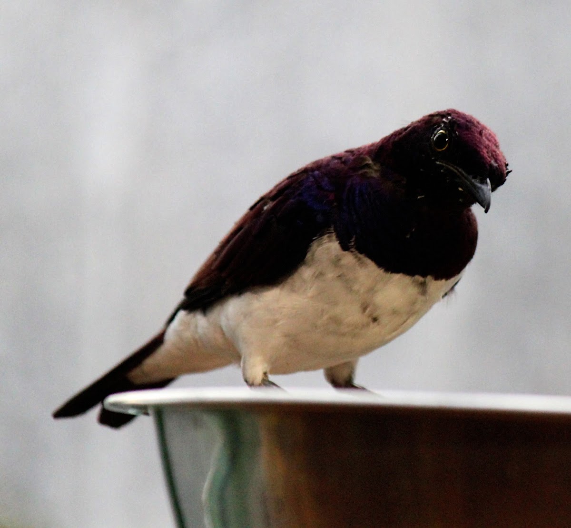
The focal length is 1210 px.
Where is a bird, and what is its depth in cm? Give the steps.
Location: (327, 263)
Endpoints: (56, 417), (498, 150)
Apparent size = sqrt((498 - 56)**2 + (417 - 150)**2) = 516 px
Actual size ~ 15.0 cm
Distance = focal length * actual size / apparent size = 1210 * 15.0 / 516 = 35.2 cm
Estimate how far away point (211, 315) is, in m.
0.39
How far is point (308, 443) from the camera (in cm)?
22.8
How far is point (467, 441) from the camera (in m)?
0.22
